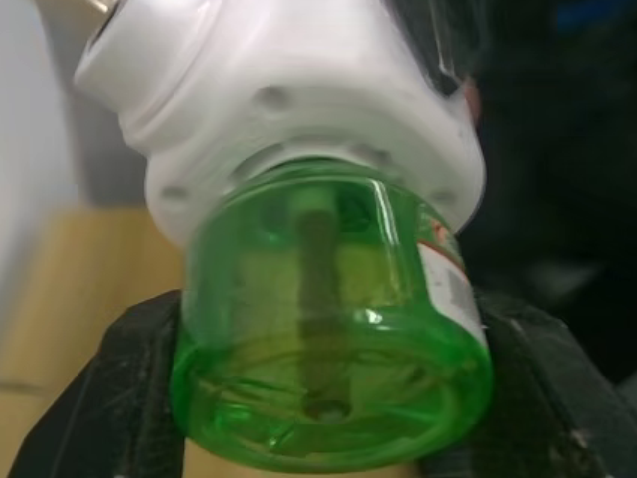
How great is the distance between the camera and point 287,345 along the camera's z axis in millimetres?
68

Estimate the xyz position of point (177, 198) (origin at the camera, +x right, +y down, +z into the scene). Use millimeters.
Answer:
(-23, -7, 93)

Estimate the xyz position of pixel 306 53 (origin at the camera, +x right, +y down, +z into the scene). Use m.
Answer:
(-0.002, -0.026, 0.084)

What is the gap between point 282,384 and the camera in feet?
0.24

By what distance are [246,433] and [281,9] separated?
0.06m

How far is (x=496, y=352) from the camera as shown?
78 millimetres

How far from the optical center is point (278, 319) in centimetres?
6.8

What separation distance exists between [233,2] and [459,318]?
57 mm

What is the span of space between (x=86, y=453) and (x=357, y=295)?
0.112 feet

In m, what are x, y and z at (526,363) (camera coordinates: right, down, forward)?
(0.025, 0.015, 0.072)

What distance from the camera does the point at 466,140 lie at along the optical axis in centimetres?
9.6

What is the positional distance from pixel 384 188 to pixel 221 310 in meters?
0.03

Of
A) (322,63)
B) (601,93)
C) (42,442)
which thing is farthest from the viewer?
(601,93)

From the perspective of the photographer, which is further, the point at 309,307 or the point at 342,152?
the point at 342,152

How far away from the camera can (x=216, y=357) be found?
0.07m

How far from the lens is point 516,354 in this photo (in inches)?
2.90

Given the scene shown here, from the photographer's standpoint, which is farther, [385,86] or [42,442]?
[385,86]

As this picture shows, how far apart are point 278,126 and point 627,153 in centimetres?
97.0

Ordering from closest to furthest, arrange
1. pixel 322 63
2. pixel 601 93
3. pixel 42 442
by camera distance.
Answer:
pixel 42 442 → pixel 322 63 → pixel 601 93

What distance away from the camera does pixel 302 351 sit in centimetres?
6.9

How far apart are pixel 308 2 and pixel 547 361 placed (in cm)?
6.1

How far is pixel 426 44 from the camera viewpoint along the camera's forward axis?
9.8 centimetres

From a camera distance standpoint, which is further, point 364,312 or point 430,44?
point 430,44
